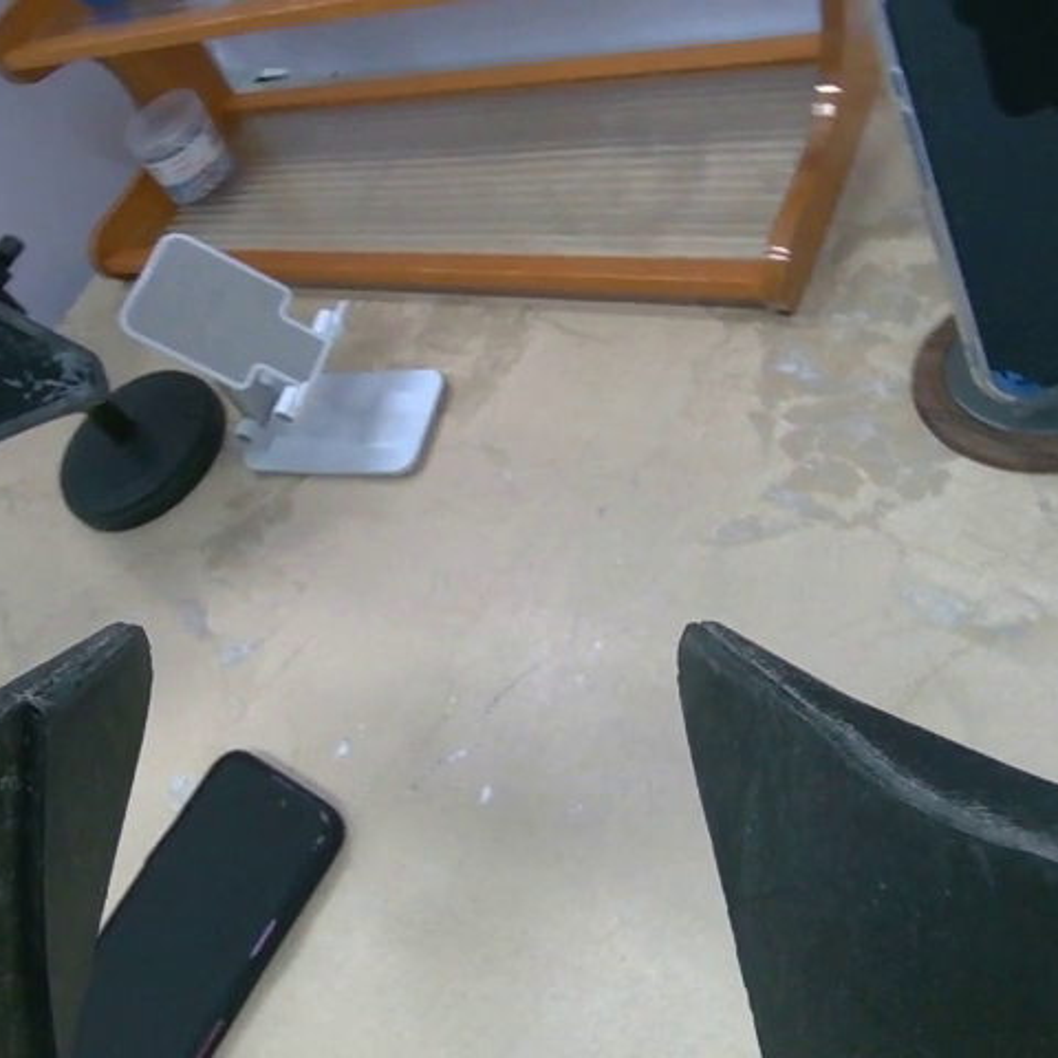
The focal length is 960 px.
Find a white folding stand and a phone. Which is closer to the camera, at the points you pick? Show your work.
White folding stand: pixel (331, 419), depth ≈ 52.4 cm
Phone: pixel (232, 871), depth ≈ 39.6 cm
Comparison: 39.6 < 52.4
Closer to the camera: phone
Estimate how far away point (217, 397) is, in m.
0.572
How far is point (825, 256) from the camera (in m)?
0.456
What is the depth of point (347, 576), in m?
0.470
